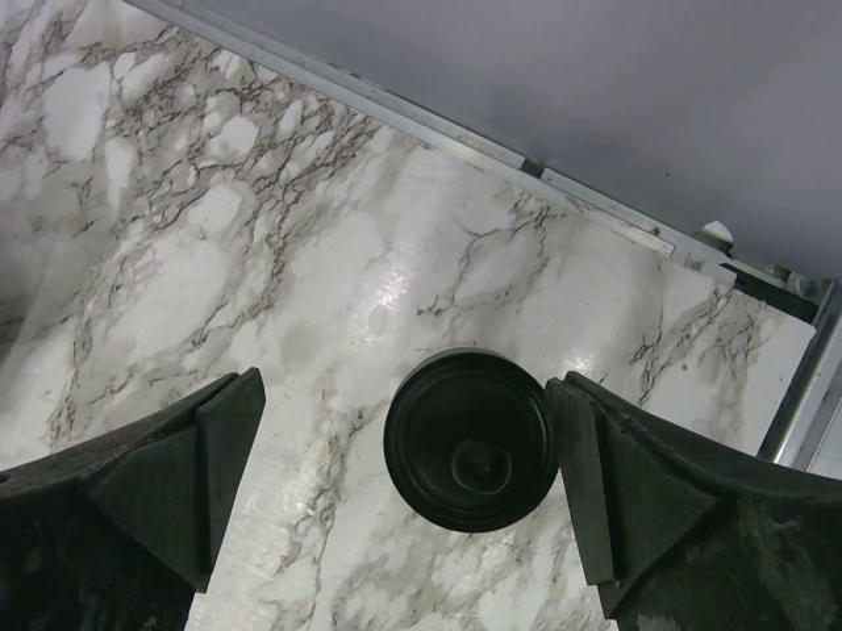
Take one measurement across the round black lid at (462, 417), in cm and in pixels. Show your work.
Real span ≈ 6.5 cm
Endpoints: (449, 351), (485, 531)
Span in pixels = √((485 − 449)² + (531 − 351)²) = 184 px
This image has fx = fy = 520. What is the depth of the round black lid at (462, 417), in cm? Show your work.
Depth = focal length × real span ÷ span in pixels = 520 × 6.5 ÷ 184 = 18.4 cm
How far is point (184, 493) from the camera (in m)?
0.104
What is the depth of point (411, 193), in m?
0.291
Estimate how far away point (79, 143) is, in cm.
29.7
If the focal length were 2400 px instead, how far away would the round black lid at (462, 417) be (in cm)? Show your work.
Depth = focal length × real span ÷ span in pixels = 2400 × 6.5 ÷ 184 = 84.8 cm
